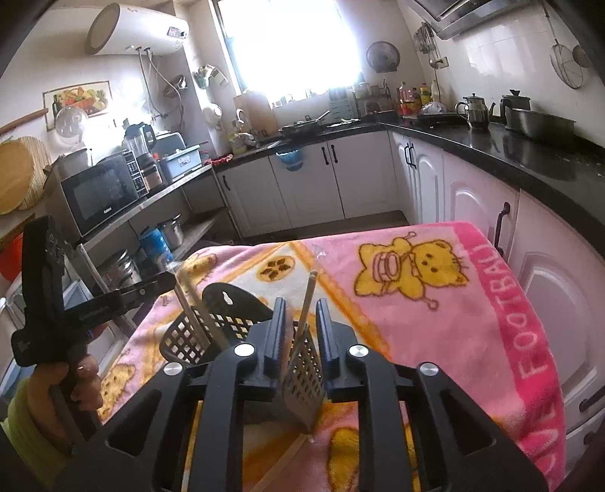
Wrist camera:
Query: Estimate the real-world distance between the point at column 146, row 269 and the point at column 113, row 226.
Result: About 35.7cm
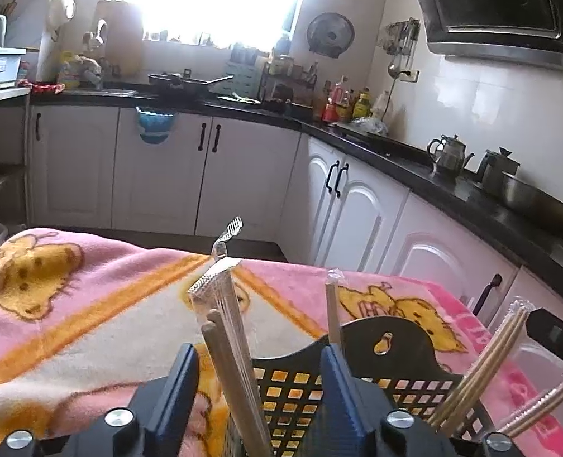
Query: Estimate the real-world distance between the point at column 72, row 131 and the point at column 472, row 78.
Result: About 175.8cm
